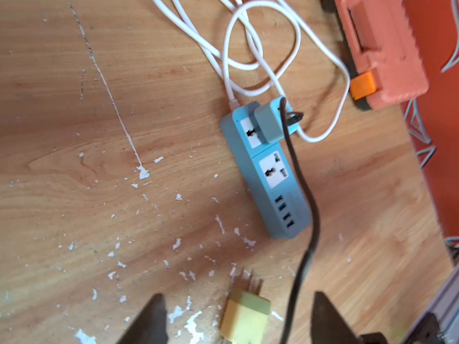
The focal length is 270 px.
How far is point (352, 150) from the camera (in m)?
0.46
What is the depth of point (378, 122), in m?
0.52
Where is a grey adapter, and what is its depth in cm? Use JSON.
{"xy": [268, 120], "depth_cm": 29.4}
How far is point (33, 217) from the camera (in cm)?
22.4
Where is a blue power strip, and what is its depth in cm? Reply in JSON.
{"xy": [268, 175], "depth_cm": 32.3}
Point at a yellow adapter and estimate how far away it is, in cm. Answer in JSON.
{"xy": [245, 320], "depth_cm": 27.2}
